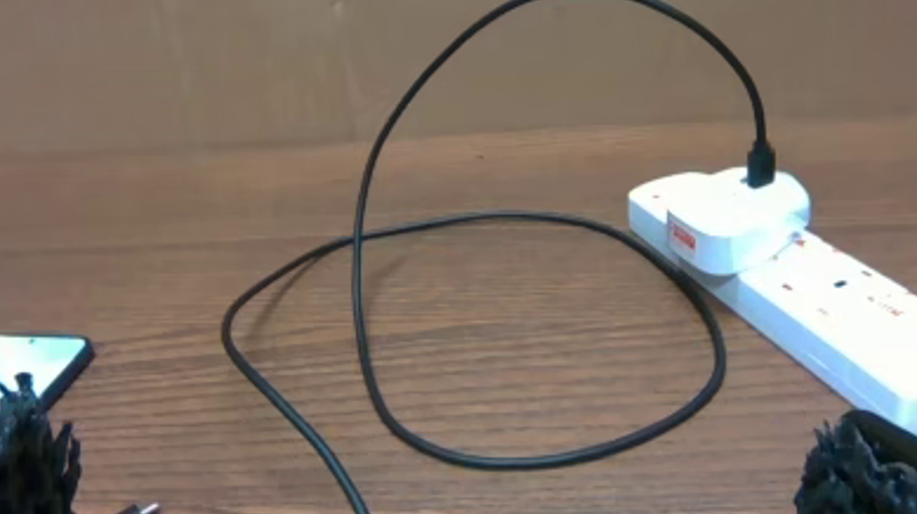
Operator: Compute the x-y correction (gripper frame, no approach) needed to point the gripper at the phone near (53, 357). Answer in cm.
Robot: 21.8cm left, 19.1cm down
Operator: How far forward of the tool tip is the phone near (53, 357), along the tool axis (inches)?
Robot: approximately 10.0in
